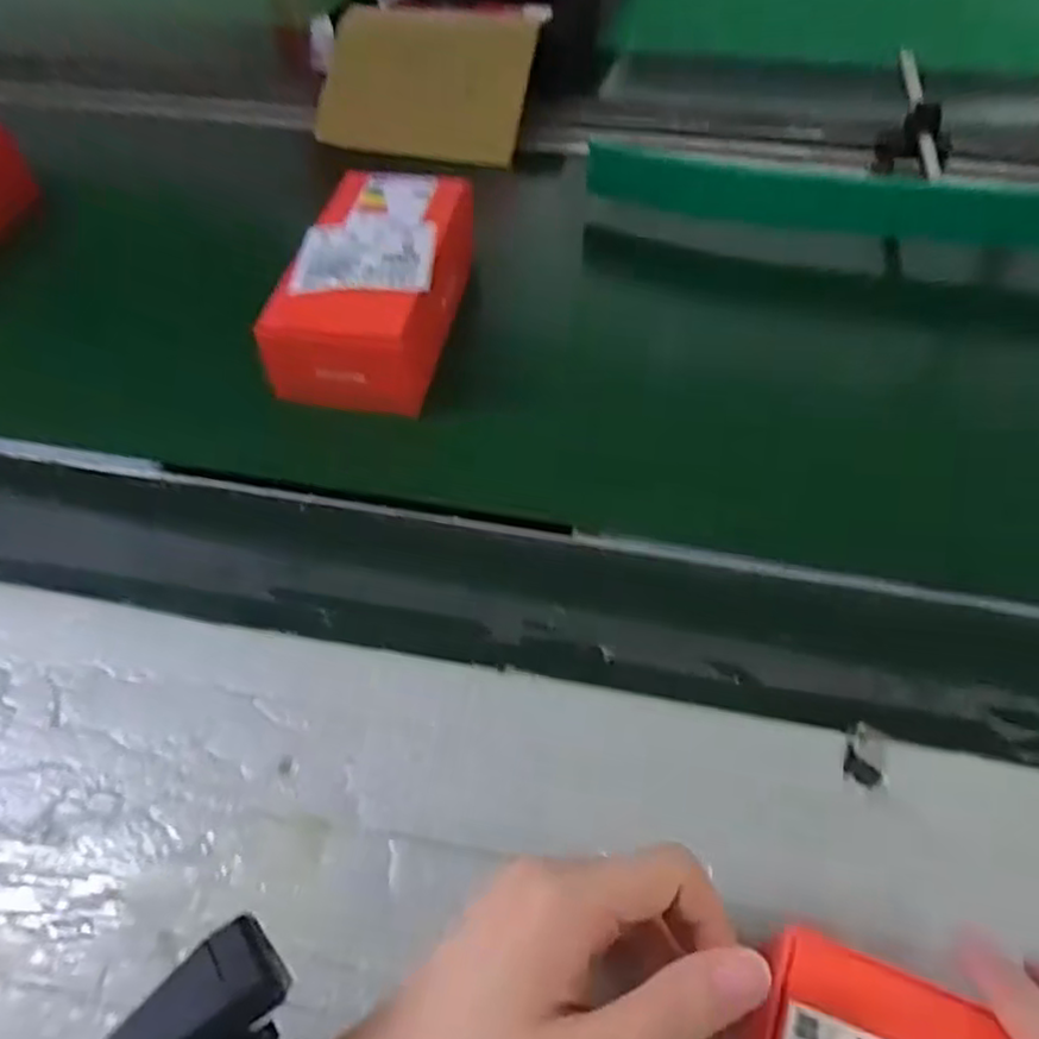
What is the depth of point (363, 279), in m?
0.487
